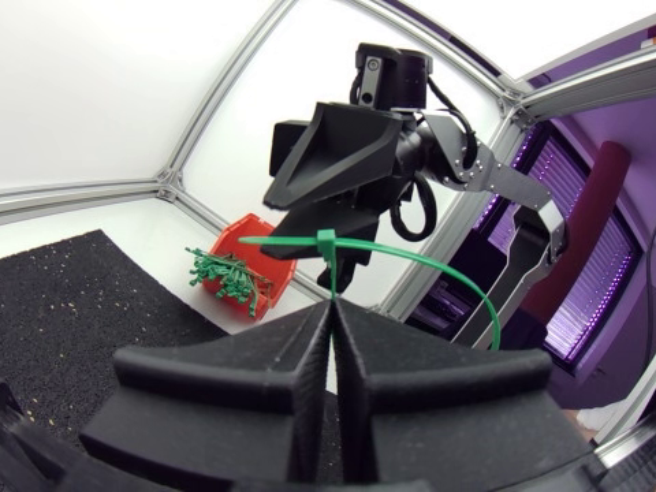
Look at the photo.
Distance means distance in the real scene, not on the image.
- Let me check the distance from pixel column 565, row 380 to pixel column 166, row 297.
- around 3.784 m
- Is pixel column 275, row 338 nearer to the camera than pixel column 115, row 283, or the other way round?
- pixel column 275, row 338
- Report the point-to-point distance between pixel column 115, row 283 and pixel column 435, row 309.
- around 1.532 m
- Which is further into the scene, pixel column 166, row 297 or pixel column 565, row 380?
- pixel column 565, row 380
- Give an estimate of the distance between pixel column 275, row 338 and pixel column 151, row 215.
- around 0.703 m
